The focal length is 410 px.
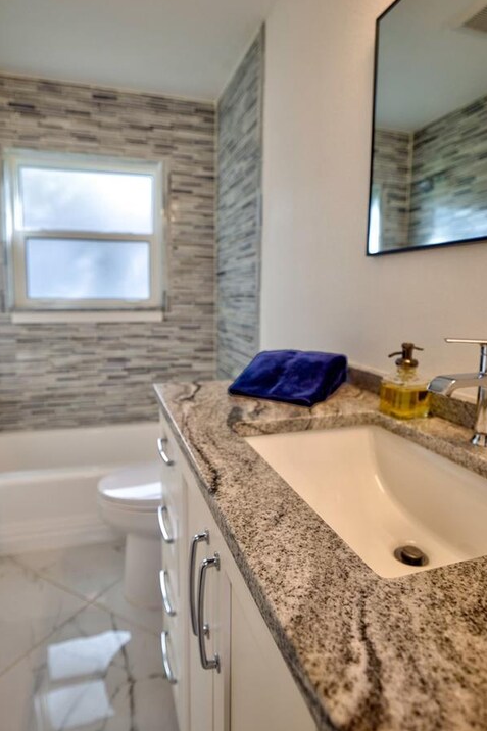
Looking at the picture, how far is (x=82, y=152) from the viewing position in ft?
7.56

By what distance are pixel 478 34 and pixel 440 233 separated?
1.25 ft

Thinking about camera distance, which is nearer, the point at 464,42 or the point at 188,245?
the point at 464,42

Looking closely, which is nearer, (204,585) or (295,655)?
(295,655)

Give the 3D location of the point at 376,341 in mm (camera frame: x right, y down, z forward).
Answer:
(359, -70, 1123)

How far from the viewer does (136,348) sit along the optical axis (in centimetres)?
258

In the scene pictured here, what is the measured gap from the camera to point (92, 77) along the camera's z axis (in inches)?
84.7

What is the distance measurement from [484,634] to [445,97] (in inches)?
38.0

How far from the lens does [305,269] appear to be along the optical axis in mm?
1484

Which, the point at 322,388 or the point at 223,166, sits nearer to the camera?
the point at 322,388

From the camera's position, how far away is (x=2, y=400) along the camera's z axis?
240cm

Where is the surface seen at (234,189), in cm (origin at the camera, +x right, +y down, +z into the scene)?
(-5, -99, 221)

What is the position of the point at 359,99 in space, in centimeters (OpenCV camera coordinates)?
(33, -77, 113)

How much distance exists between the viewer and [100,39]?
1.81 m

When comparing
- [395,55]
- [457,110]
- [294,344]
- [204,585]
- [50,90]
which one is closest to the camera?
[204,585]

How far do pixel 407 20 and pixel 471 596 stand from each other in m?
1.18

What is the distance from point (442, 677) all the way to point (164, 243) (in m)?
2.52

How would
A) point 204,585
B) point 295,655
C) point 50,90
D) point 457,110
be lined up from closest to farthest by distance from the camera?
point 295,655 < point 204,585 < point 457,110 < point 50,90

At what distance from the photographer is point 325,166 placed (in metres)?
1.32

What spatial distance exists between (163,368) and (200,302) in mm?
493

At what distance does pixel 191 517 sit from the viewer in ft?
2.67

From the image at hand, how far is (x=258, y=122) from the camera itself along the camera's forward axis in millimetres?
1808

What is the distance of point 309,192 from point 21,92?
1891 mm
